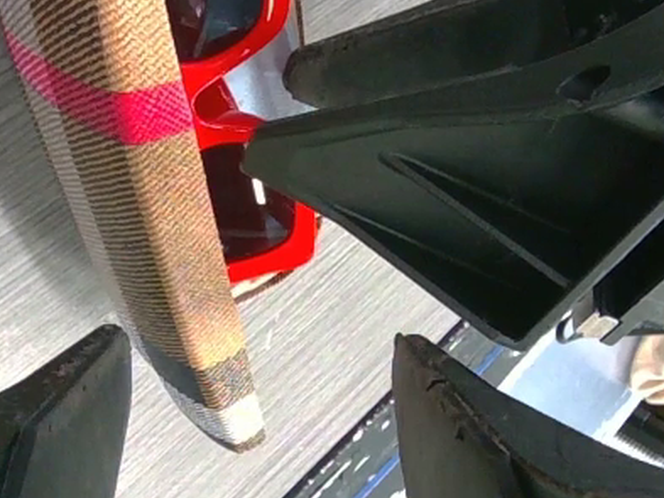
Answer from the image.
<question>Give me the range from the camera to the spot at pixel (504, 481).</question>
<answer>0.077 metres.</answer>
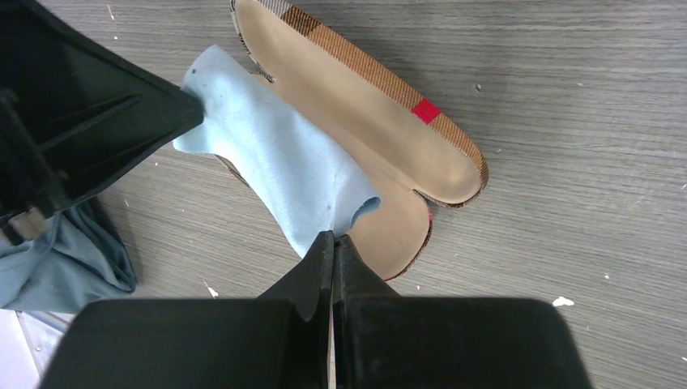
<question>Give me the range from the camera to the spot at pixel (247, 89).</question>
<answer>0.174 metres.</answer>
